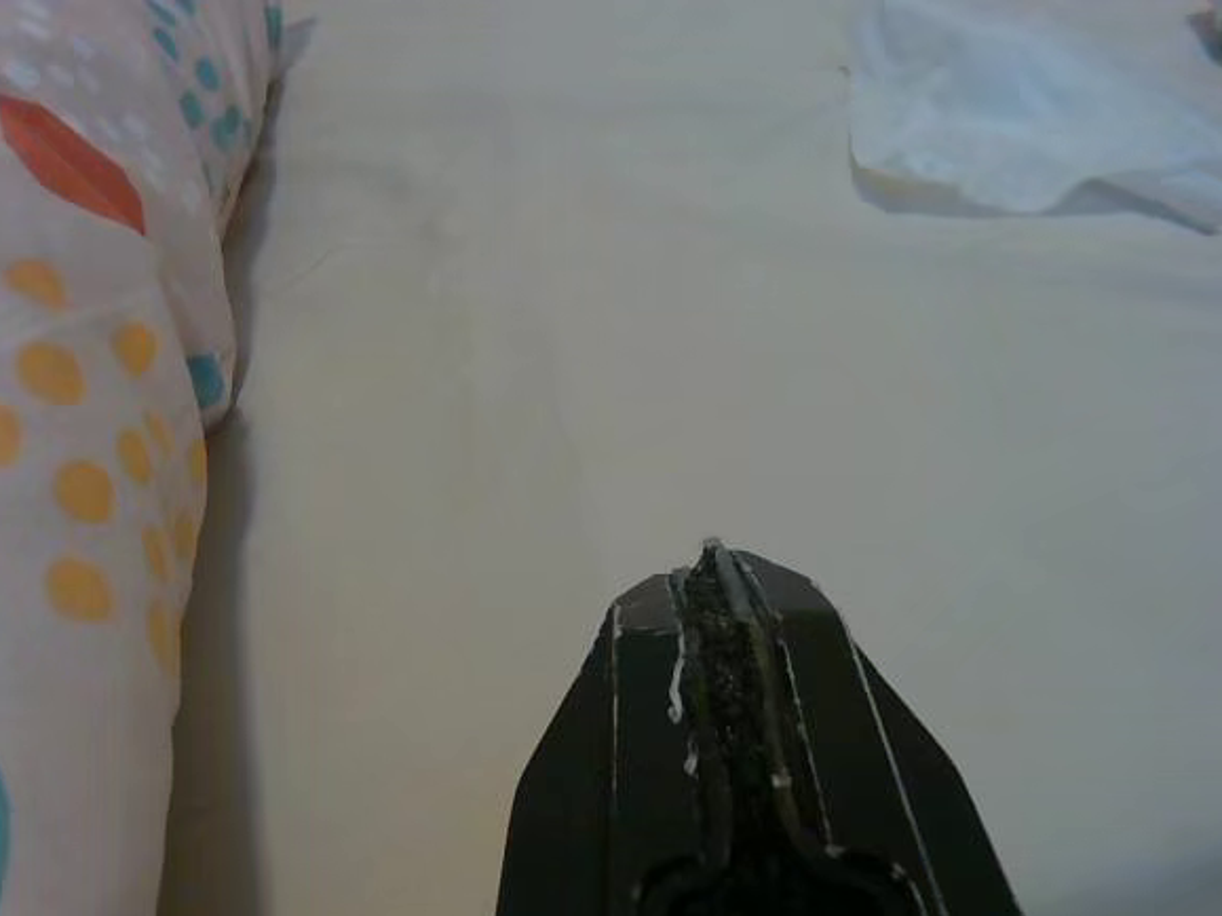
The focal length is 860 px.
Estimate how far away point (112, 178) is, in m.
0.251
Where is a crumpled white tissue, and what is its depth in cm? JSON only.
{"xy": [1026, 106], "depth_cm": 29.3}
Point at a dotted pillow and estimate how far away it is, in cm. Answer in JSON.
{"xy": [66, 421], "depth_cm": 18.6}
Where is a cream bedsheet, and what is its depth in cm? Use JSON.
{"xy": [573, 378], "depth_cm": 28.3}
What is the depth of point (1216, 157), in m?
0.261
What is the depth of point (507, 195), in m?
0.365
